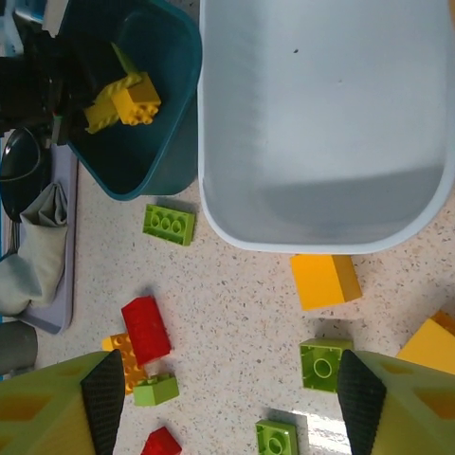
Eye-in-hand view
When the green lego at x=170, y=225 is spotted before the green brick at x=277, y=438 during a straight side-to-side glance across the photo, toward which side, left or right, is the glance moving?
Right.
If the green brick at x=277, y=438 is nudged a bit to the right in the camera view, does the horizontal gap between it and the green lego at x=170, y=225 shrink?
No.
